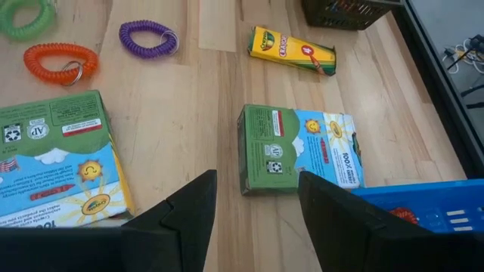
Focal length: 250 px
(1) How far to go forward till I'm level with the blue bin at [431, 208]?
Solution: The remaining forward travel before the fingers are even with the blue bin at [431, 208] is 3.6 inches.
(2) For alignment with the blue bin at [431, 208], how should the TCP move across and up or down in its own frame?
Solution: The sideways and vertical offset from the gripper's axis to the blue bin at [431, 208] is 6.6 inches right and 3.3 inches down.
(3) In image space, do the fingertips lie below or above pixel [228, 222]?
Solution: In the photo, the fingertips are above pixel [228, 222].
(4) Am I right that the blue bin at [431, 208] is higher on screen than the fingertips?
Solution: No.
